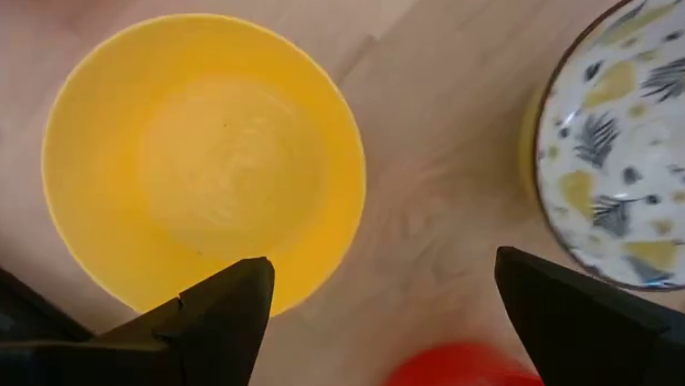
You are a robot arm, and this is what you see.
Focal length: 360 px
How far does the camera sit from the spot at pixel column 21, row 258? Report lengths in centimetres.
16.9 centimetres
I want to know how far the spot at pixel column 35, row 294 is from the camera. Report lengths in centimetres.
16.9 centimetres
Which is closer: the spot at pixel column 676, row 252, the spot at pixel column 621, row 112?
the spot at pixel column 676, row 252
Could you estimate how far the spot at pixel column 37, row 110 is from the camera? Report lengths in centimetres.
16.0 centimetres
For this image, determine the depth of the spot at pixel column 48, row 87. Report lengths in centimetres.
15.9 centimetres
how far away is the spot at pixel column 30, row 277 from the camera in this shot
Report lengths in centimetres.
17.1 centimetres
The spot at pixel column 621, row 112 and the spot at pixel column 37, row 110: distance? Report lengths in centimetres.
27.4 centimetres
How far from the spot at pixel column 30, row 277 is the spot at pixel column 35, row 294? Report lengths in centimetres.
0.9 centimetres
